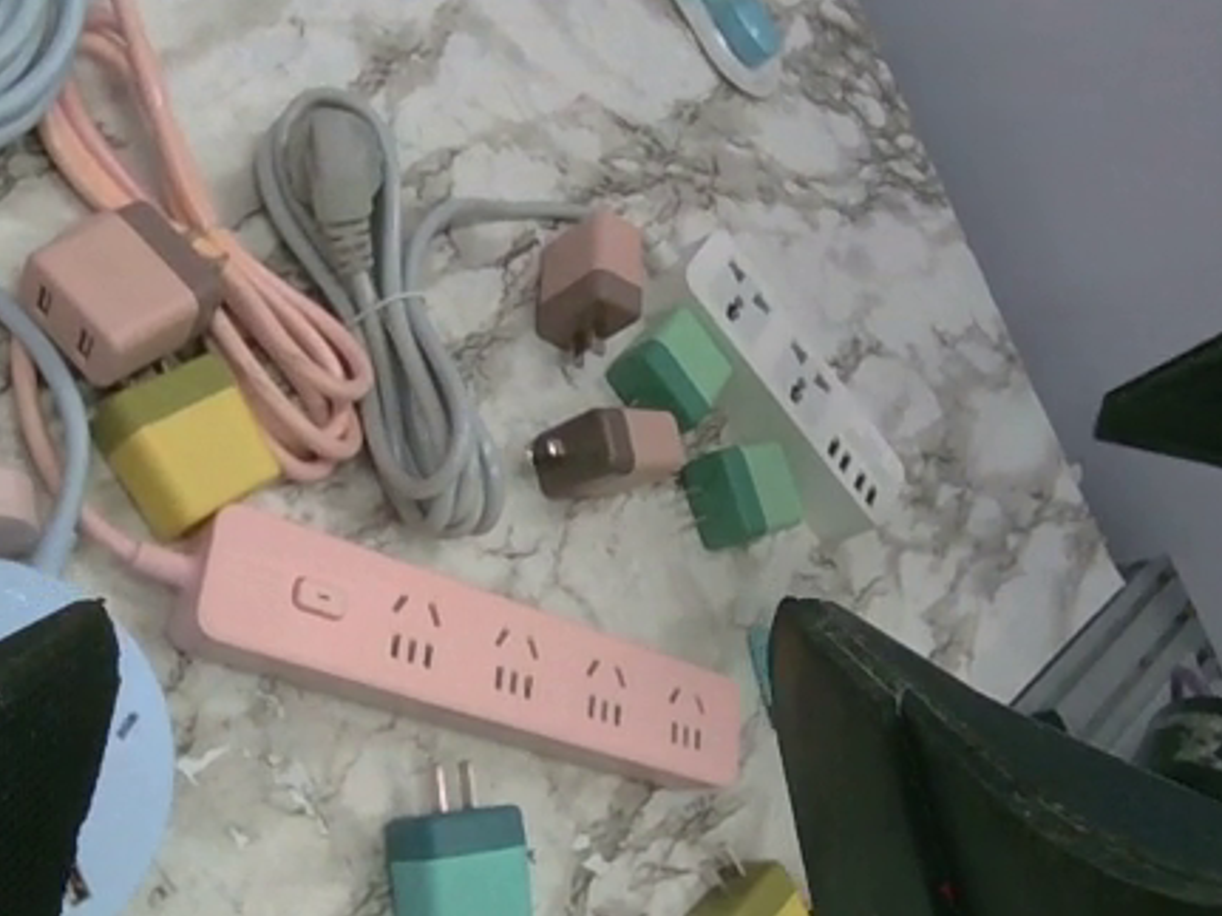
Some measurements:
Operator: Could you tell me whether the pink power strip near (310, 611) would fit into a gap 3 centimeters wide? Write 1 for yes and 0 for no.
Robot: 0
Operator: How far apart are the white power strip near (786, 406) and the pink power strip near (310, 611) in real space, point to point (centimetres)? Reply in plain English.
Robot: Straight-line distance, the white power strip near (786, 406) to the pink power strip near (310, 611): 27.1 centimeters.
